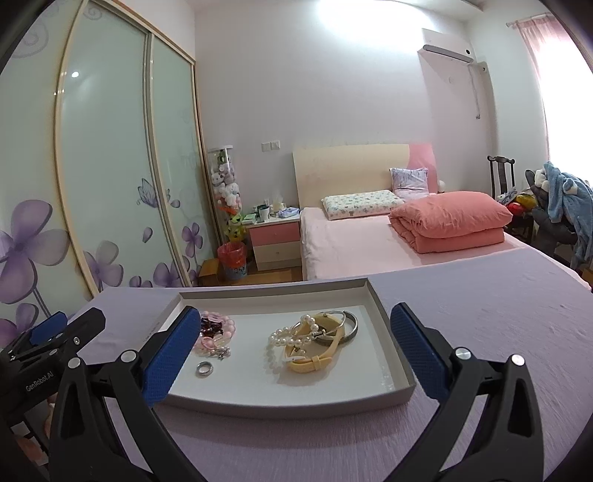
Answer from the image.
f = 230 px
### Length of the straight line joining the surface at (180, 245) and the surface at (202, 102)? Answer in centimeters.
150.0 centimeters

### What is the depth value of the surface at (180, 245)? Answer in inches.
60.6 inches

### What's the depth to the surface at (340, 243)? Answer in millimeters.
1354 millimeters

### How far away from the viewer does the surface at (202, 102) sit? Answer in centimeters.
189.0 centimeters

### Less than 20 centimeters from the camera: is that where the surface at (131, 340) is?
No

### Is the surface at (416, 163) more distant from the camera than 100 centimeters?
Yes

